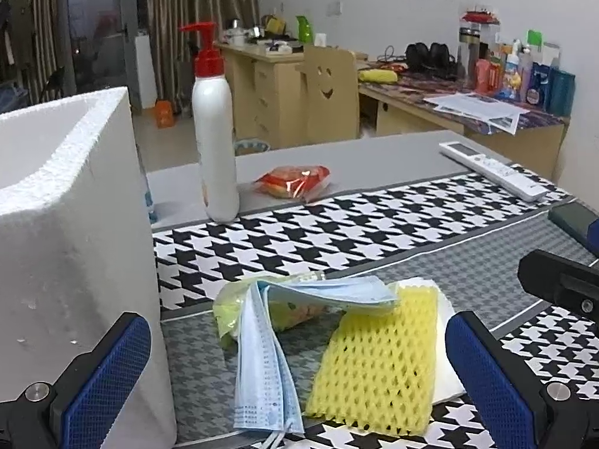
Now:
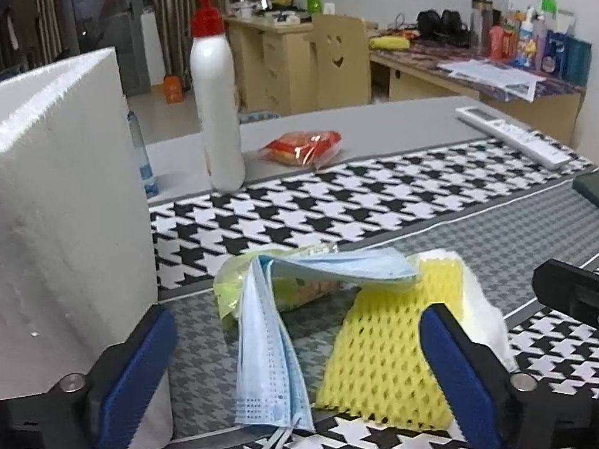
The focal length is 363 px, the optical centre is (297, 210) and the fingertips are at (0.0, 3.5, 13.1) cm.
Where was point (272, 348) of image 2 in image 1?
[268, 362]
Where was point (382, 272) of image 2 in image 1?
[365, 297]
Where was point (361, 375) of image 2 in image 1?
[345, 387]
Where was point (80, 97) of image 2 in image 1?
[108, 139]
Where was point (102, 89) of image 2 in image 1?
[121, 129]
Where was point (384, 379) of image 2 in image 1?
[366, 391]
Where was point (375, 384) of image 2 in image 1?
[357, 395]
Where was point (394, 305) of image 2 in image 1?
[375, 327]
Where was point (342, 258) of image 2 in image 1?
[329, 285]
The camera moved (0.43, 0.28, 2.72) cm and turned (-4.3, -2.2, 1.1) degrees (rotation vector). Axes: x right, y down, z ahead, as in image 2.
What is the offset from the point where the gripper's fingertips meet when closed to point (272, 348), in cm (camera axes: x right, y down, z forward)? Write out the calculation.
Match in image 1: (268, 362)
Lens distortion: too large to triangulate
Estimated depth ≈ 16.0 cm
Right of the camera ≈ -1.1 cm
Down from the camera ≈ 6.4 cm
Offset = (right, down, depth) − fingertips = (-1.1, 6.4, 16.0) − (0.0, 3.5, 13.1) = (-1.1, 2.9, 2.9) cm
Is that point where the fingertips would close? no
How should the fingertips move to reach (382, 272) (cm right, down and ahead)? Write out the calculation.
Match in image 1: (365, 297)
Lens distortion: small
Corrected for the turn = (365, 297) rotated by (4.3, 2.2, -1.1) degrees = (380, 268)
Disparity in y = 268 − 272 = -4 px, too small to triangulate
Estimated depth ≈ 19.0 cm
Right of the camera ≈ 4.6 cm
Down from the camera ≈ 3.3 cm
Offset = (right, down, depth) − fingertips = (4.6, 3.3, 19.0) − (0.0, 3.5, 13.1) = (4.6, -0.2, 5.9) cm
Is that point where the fingertips would close? no
